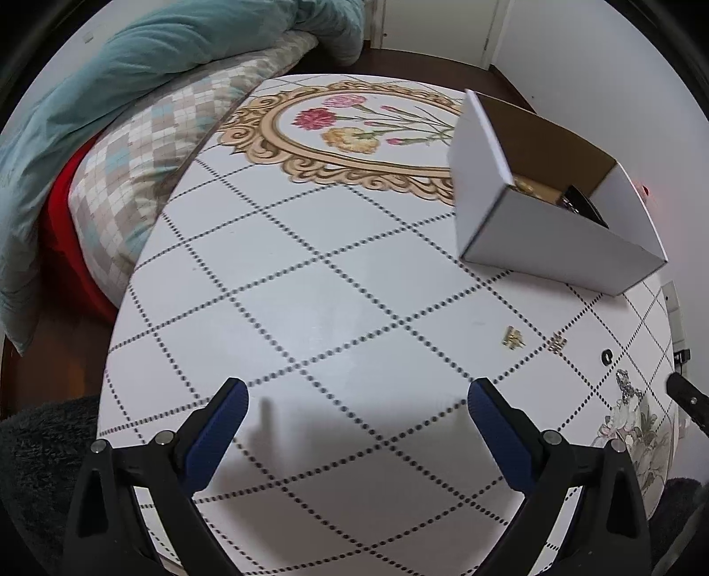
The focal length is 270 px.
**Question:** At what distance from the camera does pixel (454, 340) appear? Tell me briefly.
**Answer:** Somewhere near 14.9 cm.

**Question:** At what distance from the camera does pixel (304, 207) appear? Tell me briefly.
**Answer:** Somewhere near 18.1 cm.

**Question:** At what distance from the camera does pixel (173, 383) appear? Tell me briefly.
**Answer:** Somewhere near 13.2 cm.

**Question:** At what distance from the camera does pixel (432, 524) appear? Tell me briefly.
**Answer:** Somewhere near 10.8 cm.

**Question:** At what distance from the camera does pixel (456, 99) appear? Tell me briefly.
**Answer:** Somewhere near 26.4 cm.

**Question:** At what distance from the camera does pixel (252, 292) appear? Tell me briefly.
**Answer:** Somewhere near 15.6 cm.

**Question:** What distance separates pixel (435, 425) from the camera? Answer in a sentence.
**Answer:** Pixel (435, 425) sits about 13.1 cm away.

